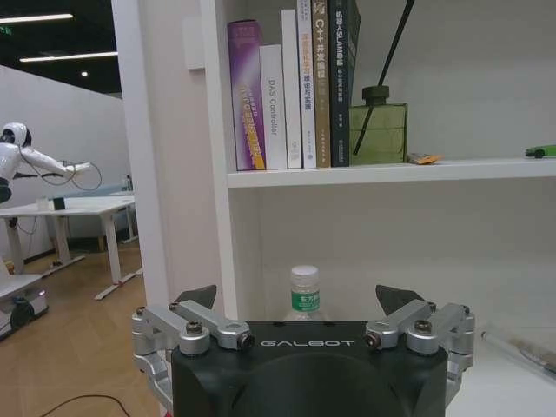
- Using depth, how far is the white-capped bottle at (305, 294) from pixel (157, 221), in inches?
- 15.3in.
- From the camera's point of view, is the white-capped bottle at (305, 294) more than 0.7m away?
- No.
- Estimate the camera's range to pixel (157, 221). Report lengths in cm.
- 71.6cm.
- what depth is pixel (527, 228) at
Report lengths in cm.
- 65.0cm.
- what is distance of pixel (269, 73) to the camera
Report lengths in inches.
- 18.5in.
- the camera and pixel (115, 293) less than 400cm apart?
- Yes.
